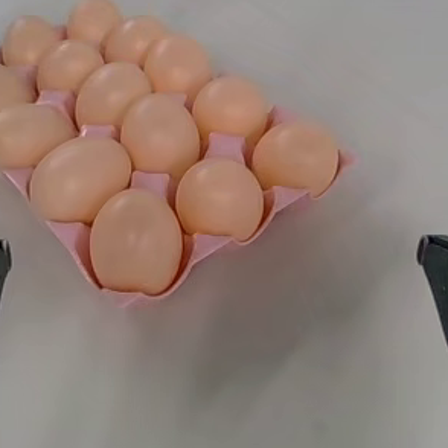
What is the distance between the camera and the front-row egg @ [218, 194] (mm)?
Around 263 mm.
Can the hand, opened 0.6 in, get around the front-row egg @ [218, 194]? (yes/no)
no
